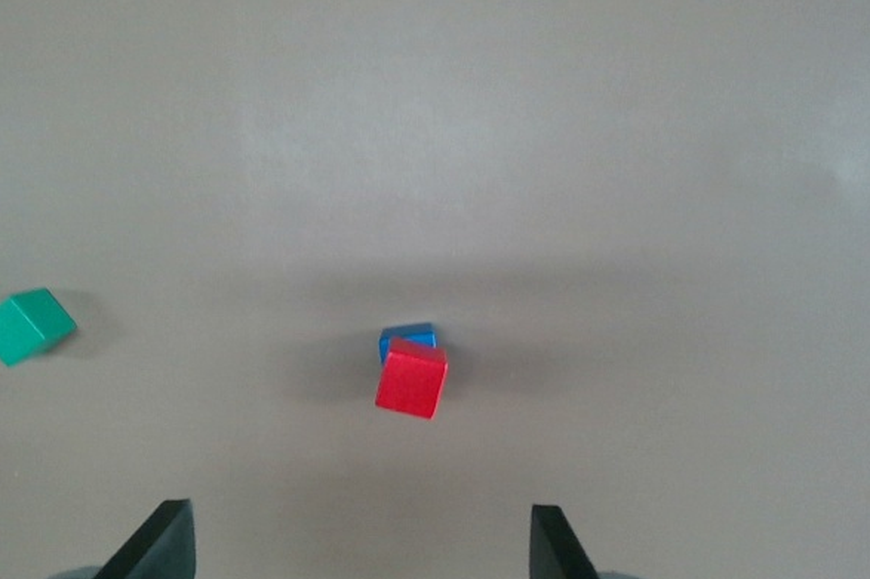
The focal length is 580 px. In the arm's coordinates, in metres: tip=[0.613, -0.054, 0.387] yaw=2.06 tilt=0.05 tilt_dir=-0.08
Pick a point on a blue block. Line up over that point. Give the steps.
Blue block: pixel (420, 333)
Where the gripper would land: (400, 305)
Gap right in the picture: about 0.019 m
Gap up in the picture: about -0.020 m
Picture right, in the arm's axes = (cos(yaw), sin(yaw)) = (cos(2.06), sin(2.06)) = (-0.470, 0.883)
Picture up, in the arm's axes = (-sin(yaw), cos(yaw)) = (-0.883, -0.470)
Move = gap right * picture right + gap up * picture up = 0.019 * (-0.470, 0.883) + (-0.020) * (-0.883, -0.470) = (0.009, 0.026) m
New position = tip + move = (0.613, -0.054) + (0.009, 0.026) = (0.622, -0.028) m
Distance to move = sqrt(0.009^2 + 0.026^2) = 0.028 m
Lined up before moving (within 0.02 m)? 0.028 >= 0.02, so no
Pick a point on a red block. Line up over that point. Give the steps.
Red block: pixel (417, 367)
Where the gripper would land: (400, 305)
Gap right in the picture: about 0.015 m
Gap up in the picture: about -0.035 m
Picture right, in the arm's axes = (cos(yaw), sin(yaw)) = (cos(2.06), sin(2.06)) = (-0.470, 0.883)
Picture up, in the arm's axes = (-sin(yaw), cos(yaw)) = (-0.883, -0.470)
Move = gap right * picture right + gap up * picture up = 0.015 * (-0.470, 0.883) + (-0.035) * (-0.883, -0.470) = (0.024, 0.030) m
New position = tip + move = (0.613, -0.054) + (0.024, 0.030) = (0.637, -0.024) m
Distance to move = sqrt(0.024^2 + 0.030^2) = 0.038 m
Lined up before moving (within 0.02 m)? 0.038 >= 0.02, so no
